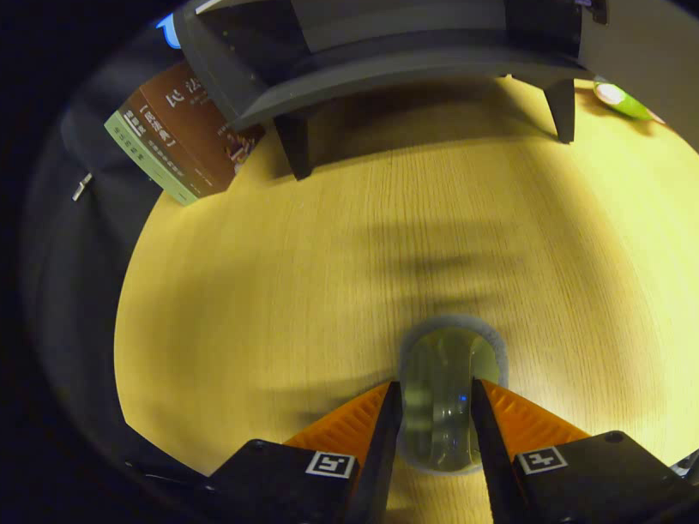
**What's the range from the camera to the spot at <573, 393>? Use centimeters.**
12.0 cm

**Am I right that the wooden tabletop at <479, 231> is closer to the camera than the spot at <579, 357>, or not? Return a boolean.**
False

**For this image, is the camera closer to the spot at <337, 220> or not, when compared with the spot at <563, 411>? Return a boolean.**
False

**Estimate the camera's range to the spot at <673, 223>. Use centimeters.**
12.5 cm

